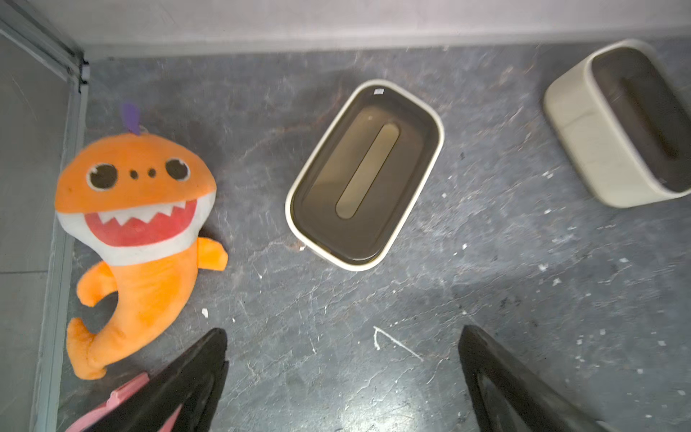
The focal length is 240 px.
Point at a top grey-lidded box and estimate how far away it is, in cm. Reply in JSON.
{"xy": [361, 180], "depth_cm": 26.1}
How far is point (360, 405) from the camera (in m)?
0.277
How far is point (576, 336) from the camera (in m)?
0.313
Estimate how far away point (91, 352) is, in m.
0.221
